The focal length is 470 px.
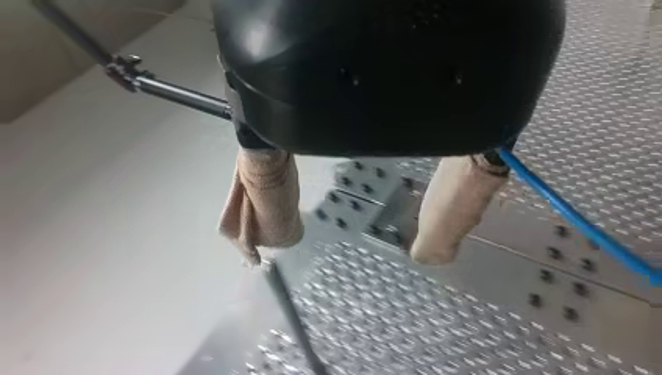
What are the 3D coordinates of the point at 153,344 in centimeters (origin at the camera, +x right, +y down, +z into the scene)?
(-48.5, 37.7, 126.4)

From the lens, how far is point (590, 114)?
0.601 m

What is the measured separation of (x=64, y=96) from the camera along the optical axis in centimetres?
227.0

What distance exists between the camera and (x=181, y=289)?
1371 mm

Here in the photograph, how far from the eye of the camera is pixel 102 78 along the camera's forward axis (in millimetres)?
2329

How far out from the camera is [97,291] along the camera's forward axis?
1.413 m

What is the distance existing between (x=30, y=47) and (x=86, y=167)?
30.17 inches

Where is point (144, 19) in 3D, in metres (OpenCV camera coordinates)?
(-1.041, -0.991, 2.584)

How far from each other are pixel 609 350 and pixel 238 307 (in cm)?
33.7

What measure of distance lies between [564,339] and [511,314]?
0.046 meters

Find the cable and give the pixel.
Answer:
(580, 227)

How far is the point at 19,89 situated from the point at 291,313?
93.75 inches

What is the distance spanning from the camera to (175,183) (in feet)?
5.572

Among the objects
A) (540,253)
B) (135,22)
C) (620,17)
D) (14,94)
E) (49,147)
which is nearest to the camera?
(540,253)

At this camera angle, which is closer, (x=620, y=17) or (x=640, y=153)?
(x=640, y=153)

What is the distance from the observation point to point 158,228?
155.3 cm

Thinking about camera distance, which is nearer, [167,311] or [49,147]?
[167,311]

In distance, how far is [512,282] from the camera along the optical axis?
1.484ft
